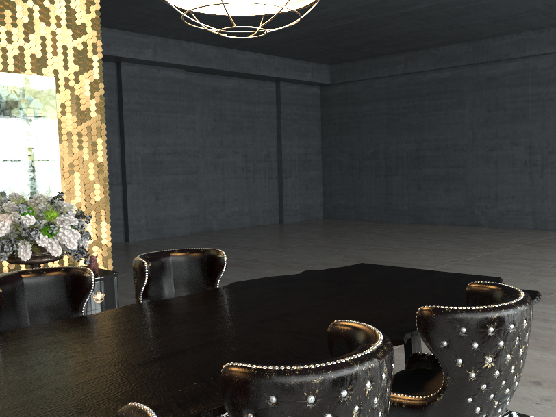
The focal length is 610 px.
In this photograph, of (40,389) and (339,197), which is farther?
(339,197)

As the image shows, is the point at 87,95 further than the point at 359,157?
No

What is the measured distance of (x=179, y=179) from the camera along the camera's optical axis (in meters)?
14.1

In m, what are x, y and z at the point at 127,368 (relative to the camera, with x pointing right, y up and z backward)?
(-0.46, -0.49, -1.87)

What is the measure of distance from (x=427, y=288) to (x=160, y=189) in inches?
446

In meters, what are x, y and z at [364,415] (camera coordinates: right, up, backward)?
(0.19, -0.46, -1.35)

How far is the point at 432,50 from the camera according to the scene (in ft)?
48.1

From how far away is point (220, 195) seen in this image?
597 inches

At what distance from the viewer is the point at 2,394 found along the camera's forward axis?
168cm

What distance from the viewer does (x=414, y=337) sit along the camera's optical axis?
2.55 m

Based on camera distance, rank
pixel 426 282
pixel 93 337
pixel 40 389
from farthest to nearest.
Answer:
pixel 426 282, pixel 93 337, pixel 40 389

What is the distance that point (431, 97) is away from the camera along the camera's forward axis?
49.1 ft

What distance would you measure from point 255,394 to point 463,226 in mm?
14033

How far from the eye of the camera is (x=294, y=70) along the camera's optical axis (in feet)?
52.2

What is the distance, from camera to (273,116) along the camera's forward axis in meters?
16.4

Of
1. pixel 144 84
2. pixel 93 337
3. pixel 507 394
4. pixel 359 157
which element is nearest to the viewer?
pixel 507 394

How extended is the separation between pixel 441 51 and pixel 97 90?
11019 millimetres

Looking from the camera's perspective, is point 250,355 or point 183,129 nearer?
point 250,355

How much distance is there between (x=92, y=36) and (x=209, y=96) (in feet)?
31.5

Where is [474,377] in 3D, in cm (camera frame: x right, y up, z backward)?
(58, -50, -178)

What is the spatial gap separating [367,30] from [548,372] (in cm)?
969

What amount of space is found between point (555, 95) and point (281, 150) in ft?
22.7

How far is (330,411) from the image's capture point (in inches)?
50.8
